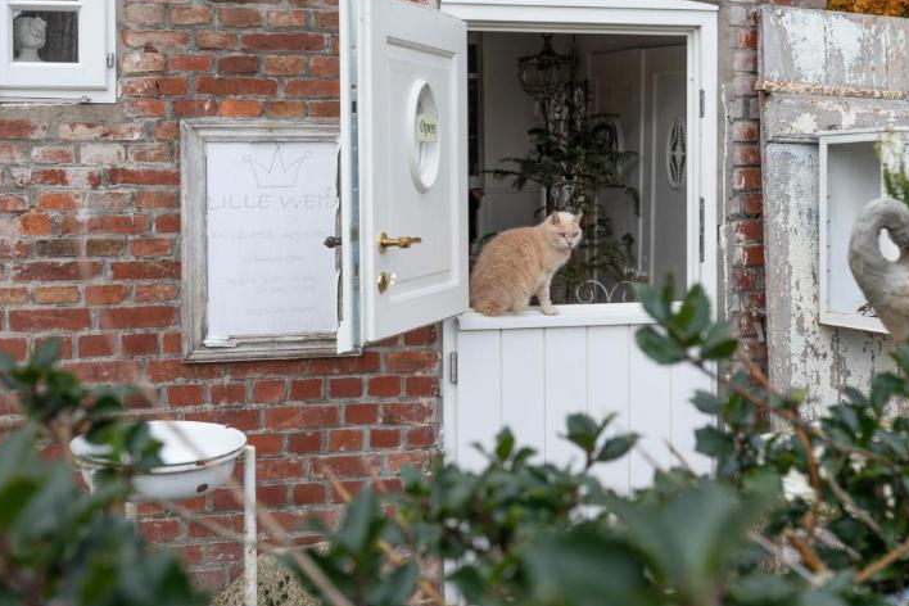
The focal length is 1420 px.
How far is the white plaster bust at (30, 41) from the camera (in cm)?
473.0
